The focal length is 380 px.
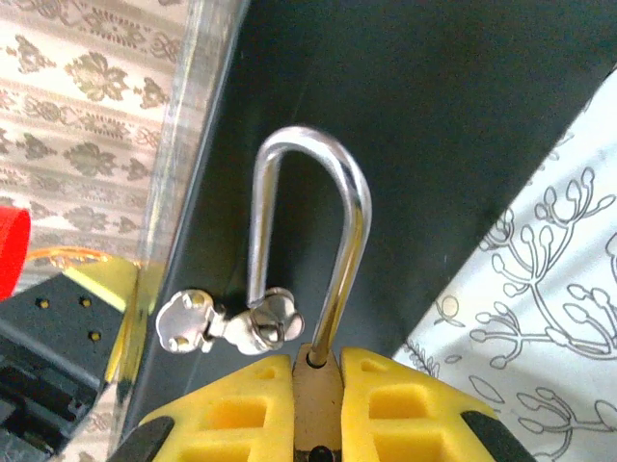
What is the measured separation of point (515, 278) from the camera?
3.99 inches

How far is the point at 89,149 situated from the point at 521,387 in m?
0.613

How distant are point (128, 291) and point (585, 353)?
194 mm

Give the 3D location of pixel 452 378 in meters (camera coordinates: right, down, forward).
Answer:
(0.043, 0.045, 0.114)

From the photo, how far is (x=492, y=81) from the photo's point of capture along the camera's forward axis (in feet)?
0.277

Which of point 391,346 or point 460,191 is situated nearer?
point 460,191

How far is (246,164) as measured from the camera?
8.2 cm

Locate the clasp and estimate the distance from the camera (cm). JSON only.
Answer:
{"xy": [271, 322], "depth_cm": 9.8}

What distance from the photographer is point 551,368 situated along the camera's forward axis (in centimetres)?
8.9

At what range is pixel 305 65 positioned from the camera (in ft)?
0.240

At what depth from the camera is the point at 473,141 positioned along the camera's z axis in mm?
87

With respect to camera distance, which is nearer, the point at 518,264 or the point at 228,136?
the point at 228,136

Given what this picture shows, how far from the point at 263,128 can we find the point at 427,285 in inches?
2.90

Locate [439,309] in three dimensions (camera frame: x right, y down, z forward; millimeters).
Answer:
(42, 26, 123)

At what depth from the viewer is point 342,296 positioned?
0.080 m

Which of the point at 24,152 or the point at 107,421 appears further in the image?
the point at 107,421

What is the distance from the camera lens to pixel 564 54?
0.084 m

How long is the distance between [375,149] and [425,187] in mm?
16
